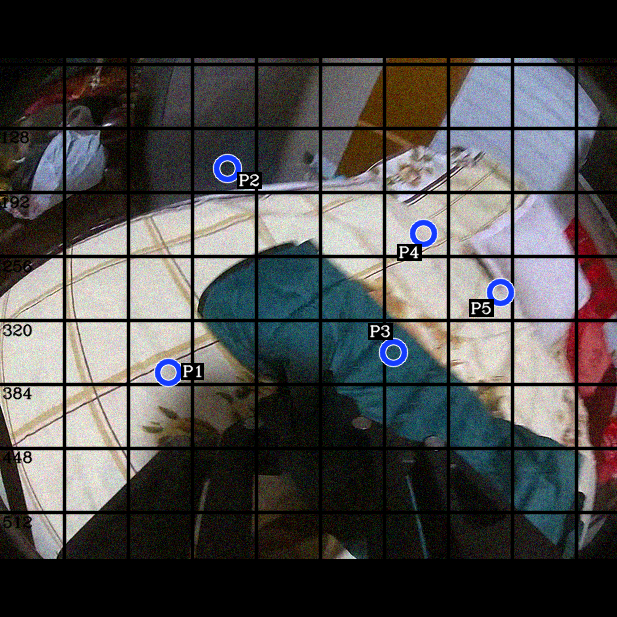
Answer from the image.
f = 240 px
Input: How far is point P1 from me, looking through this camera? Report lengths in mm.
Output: roughly 116 mm
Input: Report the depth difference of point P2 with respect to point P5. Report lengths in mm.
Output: roughly 397 mm
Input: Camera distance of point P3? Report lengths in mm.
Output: roughly 142 mm
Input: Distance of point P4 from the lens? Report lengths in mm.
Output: roughly 338 mm
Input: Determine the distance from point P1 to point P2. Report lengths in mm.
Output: roughly 952 mm
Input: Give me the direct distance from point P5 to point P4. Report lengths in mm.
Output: roughly 246 mm
